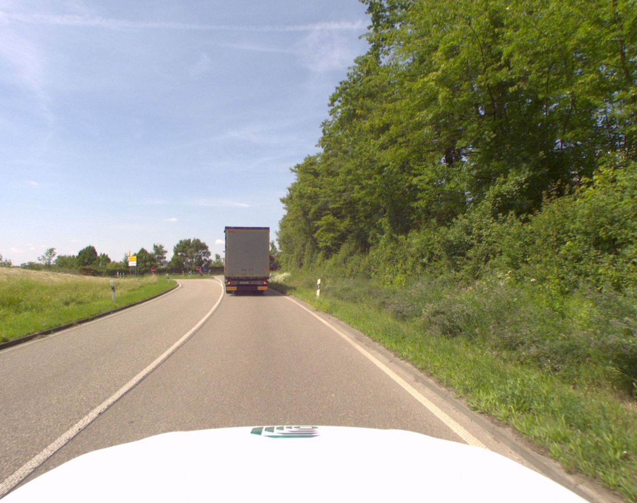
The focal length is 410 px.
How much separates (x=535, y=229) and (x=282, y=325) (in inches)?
252

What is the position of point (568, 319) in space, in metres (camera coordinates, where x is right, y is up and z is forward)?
(3.31, -0.91, 5.88)

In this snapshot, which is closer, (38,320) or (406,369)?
(406,369)

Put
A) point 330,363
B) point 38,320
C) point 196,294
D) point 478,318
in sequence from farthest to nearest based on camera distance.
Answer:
point 196,294
point 38,320
point 478,318
point 330,363

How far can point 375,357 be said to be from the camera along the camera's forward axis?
23.3 ft

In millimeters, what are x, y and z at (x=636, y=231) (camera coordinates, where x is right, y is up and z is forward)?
(4904, 291, 7006)

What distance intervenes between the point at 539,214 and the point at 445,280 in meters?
2.69

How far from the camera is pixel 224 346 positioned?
8.23m

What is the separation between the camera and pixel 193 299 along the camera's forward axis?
845 inches

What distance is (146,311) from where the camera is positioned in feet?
49.8

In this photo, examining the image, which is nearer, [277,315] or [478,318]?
[478,318]

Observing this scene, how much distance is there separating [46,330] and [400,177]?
51.2 ft

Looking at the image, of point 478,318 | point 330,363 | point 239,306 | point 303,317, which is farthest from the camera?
point 239,306

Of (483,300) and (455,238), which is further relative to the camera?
(455,238)

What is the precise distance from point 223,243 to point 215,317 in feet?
33.6

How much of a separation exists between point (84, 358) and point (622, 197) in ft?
32.5

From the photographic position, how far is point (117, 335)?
9.44 meters

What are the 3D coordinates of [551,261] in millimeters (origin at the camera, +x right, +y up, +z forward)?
(4534, -214, 8648)

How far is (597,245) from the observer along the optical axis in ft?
25.7

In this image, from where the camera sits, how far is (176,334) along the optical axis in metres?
9.44

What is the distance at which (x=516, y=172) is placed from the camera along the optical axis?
39.0 feet

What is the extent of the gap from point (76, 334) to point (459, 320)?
8900 mm

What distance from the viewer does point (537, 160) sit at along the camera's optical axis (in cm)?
1211
